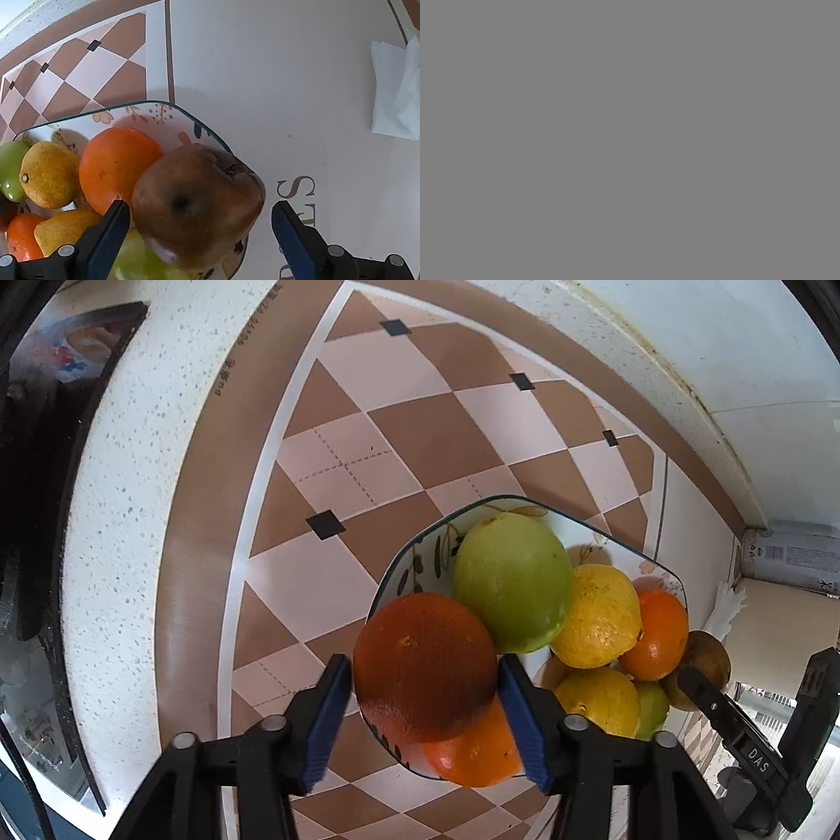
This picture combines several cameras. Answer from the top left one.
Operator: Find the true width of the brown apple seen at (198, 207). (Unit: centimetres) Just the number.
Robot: 5.1
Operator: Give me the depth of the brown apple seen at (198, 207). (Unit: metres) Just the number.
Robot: 0.082
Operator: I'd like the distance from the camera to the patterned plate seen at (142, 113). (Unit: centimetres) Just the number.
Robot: 16.1
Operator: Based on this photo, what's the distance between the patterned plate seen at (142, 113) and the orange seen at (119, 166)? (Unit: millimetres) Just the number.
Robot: 47
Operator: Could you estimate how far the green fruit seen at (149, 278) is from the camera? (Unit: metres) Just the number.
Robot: 0.121
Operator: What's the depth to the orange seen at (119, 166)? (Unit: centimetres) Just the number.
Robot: 12.8
